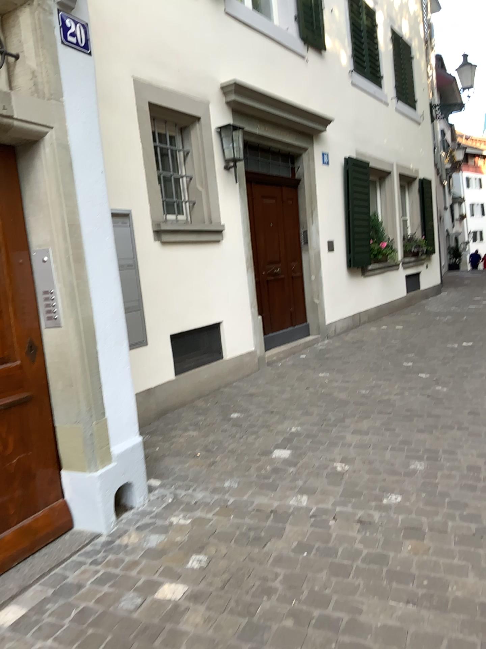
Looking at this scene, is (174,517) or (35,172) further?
(174,517)

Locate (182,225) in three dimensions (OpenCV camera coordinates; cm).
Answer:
(-51, -79, 466)

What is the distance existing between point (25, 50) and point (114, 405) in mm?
1671

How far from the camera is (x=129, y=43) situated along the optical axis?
13.6ft

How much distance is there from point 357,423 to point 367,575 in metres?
1.83

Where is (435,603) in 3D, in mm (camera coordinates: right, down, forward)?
(680, 1003, 1899)

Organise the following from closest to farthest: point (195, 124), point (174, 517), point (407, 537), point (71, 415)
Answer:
point (407, 537) < point (71, 415) < point (174, 517) < point (195, 124)

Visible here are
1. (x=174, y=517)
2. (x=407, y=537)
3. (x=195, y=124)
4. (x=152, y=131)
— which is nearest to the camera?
(x=407, y=537)

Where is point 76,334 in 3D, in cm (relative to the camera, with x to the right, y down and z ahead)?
(-78, 8, 254)

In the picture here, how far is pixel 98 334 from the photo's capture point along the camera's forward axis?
8.66 ft

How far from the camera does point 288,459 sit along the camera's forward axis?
332 cm

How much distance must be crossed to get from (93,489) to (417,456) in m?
1.87

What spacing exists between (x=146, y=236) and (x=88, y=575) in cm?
260

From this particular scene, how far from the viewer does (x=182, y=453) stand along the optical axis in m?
3.54

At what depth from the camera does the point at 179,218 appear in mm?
4703

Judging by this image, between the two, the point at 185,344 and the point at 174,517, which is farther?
the point at 185,344

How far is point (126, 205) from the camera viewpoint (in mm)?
4059

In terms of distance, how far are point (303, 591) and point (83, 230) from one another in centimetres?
183

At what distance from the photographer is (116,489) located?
2.82 meters

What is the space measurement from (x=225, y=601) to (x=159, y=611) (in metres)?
0.24

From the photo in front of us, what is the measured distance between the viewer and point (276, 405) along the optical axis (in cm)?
441

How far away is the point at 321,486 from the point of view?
291 cm
